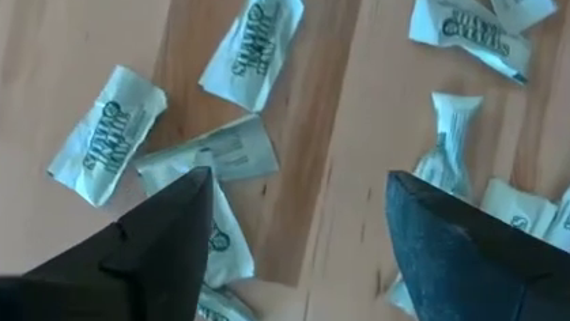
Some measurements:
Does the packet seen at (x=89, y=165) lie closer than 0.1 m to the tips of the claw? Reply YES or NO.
NO
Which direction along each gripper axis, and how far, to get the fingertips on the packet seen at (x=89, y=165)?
left: 0.091 m, down: 0.034 m and forward: 0.084 m
